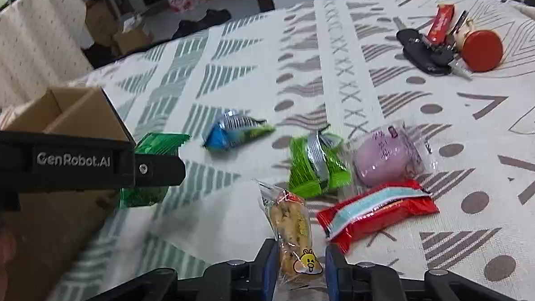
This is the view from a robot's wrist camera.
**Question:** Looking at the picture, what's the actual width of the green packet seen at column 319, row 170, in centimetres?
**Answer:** Probably around 3.4 cm.

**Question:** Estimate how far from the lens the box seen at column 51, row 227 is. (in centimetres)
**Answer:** 20.8 cm from the camera.

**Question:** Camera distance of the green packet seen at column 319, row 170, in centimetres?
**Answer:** Roughly 21.4 cm.

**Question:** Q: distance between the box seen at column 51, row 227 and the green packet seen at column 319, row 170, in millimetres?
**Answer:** Roughly 213 mm.

